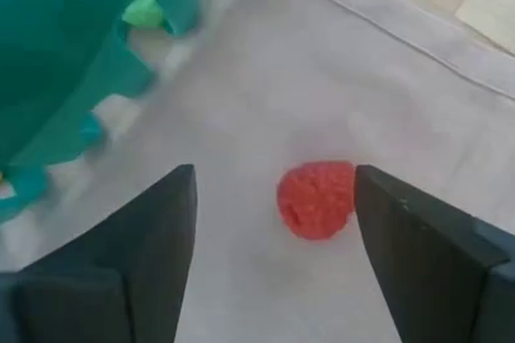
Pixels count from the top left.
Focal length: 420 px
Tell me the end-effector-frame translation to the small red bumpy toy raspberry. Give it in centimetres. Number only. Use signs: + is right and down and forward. 1.3, 1.9, 2.4
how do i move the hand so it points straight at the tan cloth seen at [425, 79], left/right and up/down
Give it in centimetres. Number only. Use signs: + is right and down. 5.1, -1.8
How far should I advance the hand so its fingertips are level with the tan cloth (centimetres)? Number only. 4.2
